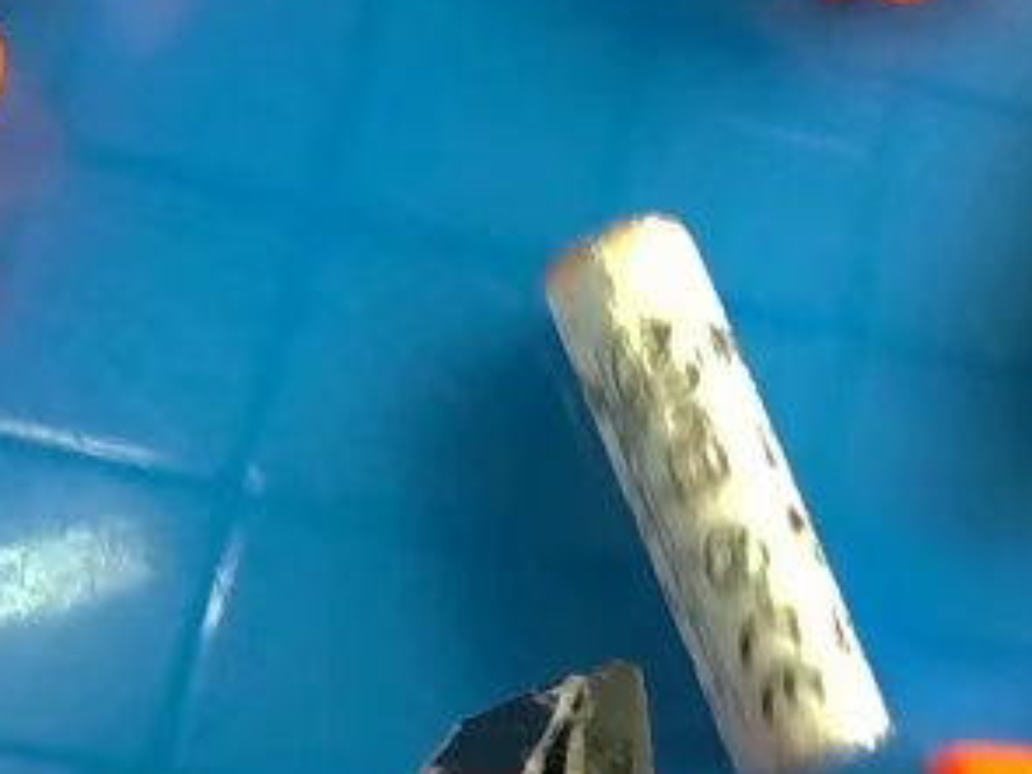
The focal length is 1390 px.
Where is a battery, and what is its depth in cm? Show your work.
Location: (732, 544)
Edges: (606, 233), (823, 769)
Size in pixels = sqrt((823 - 606)^2 + (769 - 233)^2) = 578 px
Physical size: about 4.7 cm
Distance from the camera = focal length * physical size / size in pixels = 1390 * 4.7 / 578 = 11.3 cm
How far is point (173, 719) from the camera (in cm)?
11.7
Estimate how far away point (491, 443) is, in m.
0.12
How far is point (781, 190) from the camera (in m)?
0.13
